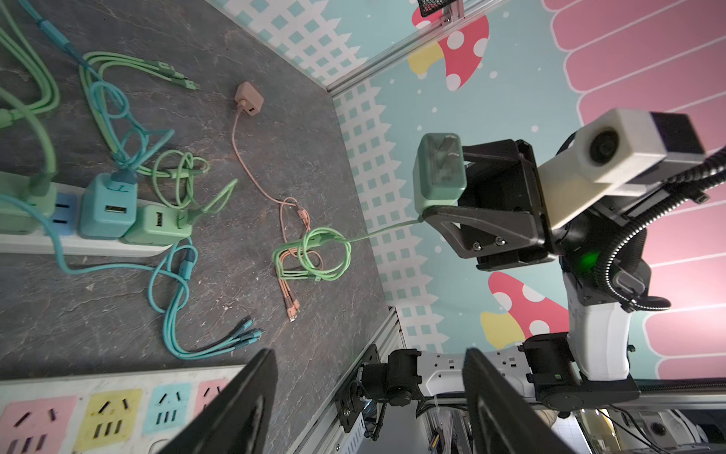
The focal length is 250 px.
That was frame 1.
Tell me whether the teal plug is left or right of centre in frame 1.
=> left
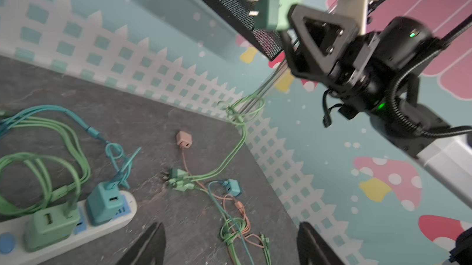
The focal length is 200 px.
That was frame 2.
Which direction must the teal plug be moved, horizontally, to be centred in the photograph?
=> right
